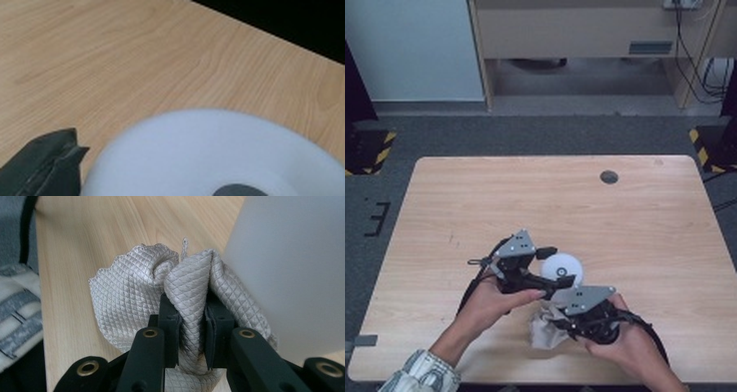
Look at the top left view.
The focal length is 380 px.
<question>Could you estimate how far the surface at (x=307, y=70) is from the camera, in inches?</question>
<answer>16.6 in</answer>
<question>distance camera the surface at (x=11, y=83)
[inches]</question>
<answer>11.8 in</answer>
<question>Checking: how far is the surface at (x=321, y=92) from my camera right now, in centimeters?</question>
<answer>39.1 cm</answer>
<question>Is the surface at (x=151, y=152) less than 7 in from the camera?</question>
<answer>yep</answer>
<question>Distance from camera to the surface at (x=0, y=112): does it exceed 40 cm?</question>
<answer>nope</answer>
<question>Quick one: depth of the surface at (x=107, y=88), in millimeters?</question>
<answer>320 mm</answer>
